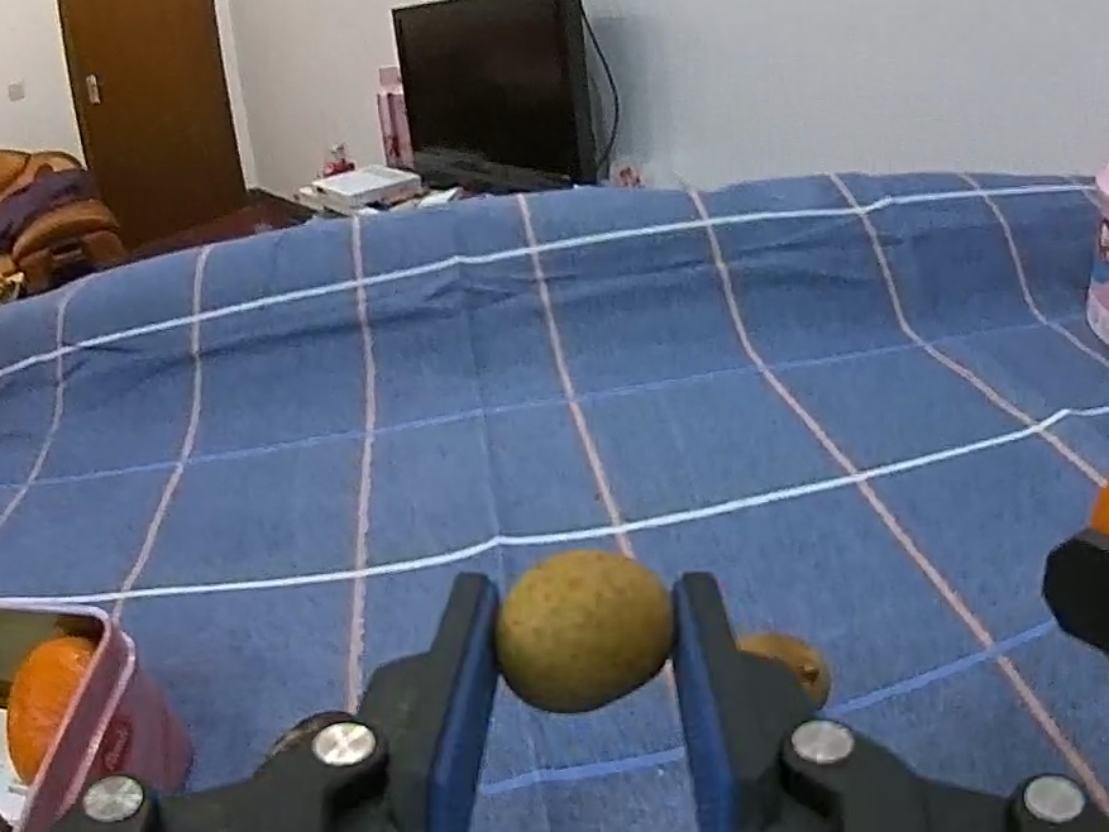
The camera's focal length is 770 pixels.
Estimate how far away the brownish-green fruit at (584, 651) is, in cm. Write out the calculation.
True size ≈ 2.4 cm
Opposite edges: (584, 549), (584, 712)
Size in pixels = 712 − 549 = 163 px
Distance from the camera = focal length × true size ÷ size in pixels = 770 × 2.4 ÷ 163 = 11.3 cm
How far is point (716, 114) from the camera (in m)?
1.43
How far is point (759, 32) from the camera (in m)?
1.27
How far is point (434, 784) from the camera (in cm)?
7.5
